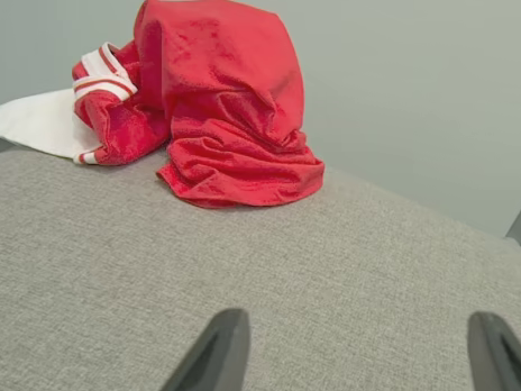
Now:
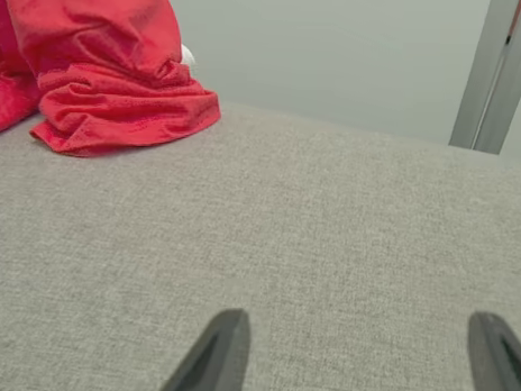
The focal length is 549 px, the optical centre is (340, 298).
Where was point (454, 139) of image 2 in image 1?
[513, 233]
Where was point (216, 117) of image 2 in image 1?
[319, 184]
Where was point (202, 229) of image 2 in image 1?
[307, 307]
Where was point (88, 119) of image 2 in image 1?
[214, 174]
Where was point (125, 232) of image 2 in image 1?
[238, 296]
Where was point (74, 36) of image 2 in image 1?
[217, 94]
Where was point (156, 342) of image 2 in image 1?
out of view
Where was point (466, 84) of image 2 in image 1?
out of view
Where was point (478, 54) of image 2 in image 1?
out of view
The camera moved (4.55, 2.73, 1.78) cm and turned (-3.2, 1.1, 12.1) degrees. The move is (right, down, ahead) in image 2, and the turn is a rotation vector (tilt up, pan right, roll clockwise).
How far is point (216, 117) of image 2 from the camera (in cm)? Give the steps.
Match in image 1: (319, 184)
Lens distortion: small
Corrected for the turn = (319, 184) rotated by (3.2, -1.1, -12.1) degrees = (281, 160)
Shift in x = 281 − 216 = 65 px
Pixels from centre = 281 − 340 = -59 px
Depth = (focal length × move right − pixels from centre × move ahead) / shift = (549 × 4.55 − (-59) × 1.78) / 65 = (2497.95 − (-105.02)) / 65 = 2602.97 / 65 = 40.0 cm
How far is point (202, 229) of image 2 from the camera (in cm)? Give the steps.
Match in image 1: (307, 307)
Lens distortion: small
Corrected for the turn = (307, 307) rotated by (3.2, -1.1, -12.1) degrees = (296, 284)
Shift in x = 296 − 202 = 94 px
Pixels from centre = 296 − 340 = -44 px
Depth = (focal length × move right − pixels from centre × move ahead) / shift = (549 × 4.55 − (-44) × 1.78) / 94 = (2497.95 − (-78.32)) / 94 = 2576.27 / 94 = 27.4 cm
